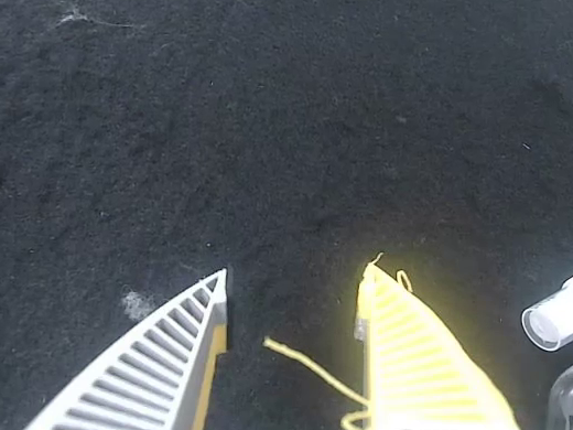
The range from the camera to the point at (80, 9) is 24.6 centimeters.
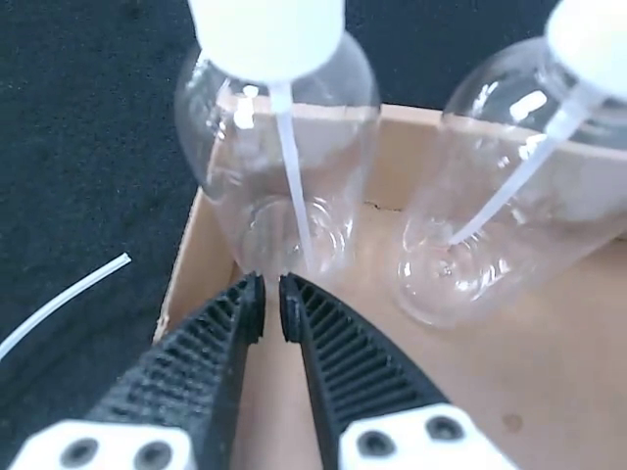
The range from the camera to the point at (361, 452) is 7.4 centimeters.
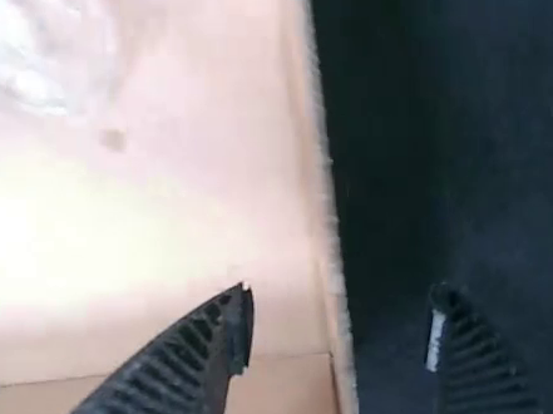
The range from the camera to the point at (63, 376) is 18.0 centimeters.
